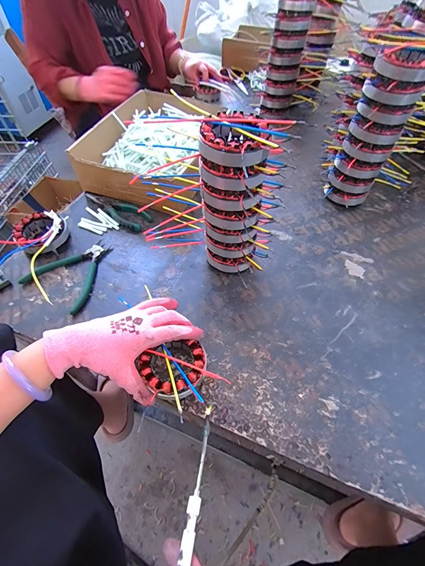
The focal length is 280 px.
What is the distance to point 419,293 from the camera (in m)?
0.463

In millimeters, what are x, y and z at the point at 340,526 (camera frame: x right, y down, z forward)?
(256, 486, 556)

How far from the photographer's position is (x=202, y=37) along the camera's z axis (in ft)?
3.960

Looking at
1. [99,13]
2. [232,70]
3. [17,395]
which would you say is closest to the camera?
[17,395]

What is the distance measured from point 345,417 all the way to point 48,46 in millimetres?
1150

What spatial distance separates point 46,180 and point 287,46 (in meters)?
0.938

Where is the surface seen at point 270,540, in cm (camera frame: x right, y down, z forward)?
(14.5, 64.1, 69.4)

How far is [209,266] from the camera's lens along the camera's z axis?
0.494 meters

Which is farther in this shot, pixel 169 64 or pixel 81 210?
pixel 169 64

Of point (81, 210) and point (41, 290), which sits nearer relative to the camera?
point (41, 290)

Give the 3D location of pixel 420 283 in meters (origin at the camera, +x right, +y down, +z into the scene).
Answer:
(0.354, 0.001, 0.476)

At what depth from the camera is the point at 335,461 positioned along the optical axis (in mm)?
321

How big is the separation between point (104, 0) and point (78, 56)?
0.165 meters

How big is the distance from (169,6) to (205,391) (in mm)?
2034

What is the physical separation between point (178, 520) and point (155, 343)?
657 millimetres

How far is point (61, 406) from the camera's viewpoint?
0.415 meters

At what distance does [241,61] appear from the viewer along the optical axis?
1.016 m

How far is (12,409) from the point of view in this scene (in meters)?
0.293

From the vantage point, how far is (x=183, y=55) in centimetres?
93.9

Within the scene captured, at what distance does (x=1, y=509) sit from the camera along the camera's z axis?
12.12 inches

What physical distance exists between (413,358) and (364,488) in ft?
0.626

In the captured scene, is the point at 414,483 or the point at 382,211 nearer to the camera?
the point at 414,483

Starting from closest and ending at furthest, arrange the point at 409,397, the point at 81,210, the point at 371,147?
the point at 409,397, the point at 371,147, the point at 81,210
